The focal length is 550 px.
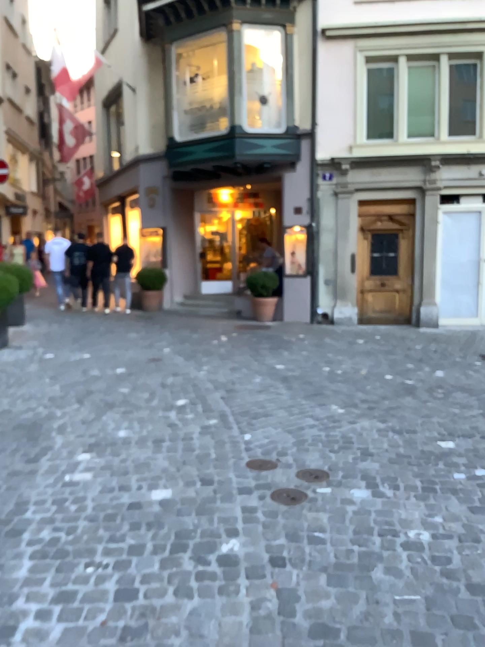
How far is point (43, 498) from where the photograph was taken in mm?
2951

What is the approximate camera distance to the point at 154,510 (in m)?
2.78

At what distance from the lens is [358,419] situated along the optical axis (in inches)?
167

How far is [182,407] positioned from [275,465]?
1.53 metres

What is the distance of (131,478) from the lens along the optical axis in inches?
126

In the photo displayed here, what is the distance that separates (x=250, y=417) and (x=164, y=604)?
2.41 metres

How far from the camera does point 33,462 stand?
3457mm

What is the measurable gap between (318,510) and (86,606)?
3.95ft

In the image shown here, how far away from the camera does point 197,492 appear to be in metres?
2.98

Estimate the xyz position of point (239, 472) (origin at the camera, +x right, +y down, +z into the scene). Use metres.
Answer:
(-0.01, 0.93, 3.26)

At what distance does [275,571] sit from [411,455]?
1.56 m

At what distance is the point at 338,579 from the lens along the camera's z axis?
2174 millimetres

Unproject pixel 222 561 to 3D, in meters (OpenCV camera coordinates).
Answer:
(-0.08, 1.03, 2.31)

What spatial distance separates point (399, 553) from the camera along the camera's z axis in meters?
2.34

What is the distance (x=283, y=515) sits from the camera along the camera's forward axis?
8.88ft

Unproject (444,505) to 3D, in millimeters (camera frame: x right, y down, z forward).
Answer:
(1024, 953, 2760)
